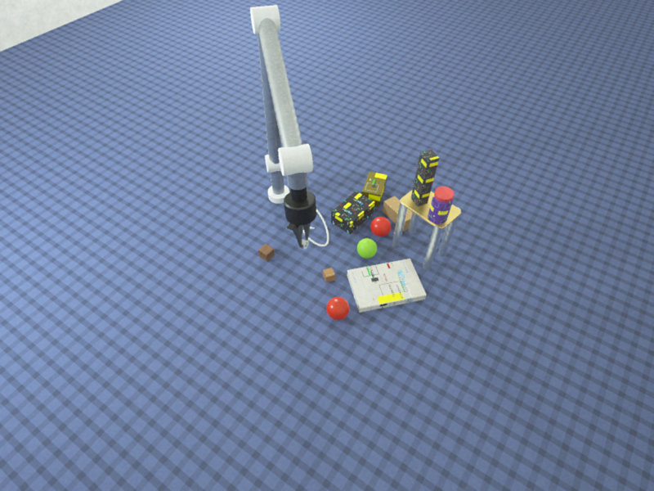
Prompt: Can you tell how far the box at column 424, row 177 is from the camera? Round it. Answer in a sentence.
Response: The image puts the box at column 424, row 177 at a depth of 1.4 metres.

Prompt: In this photo, does the book at column 385, row 285 lie less than 0.8 metres from the point the shot was taken from? Write 1 for yes and 0 for no.
Response: 0

Prompt: Distance of the surface at column 417, row 300 from the lens? Round it. Answer in a sentence.
Response: The surface at column 417, row 300 lies at roughly 1.5 metres from the camera.

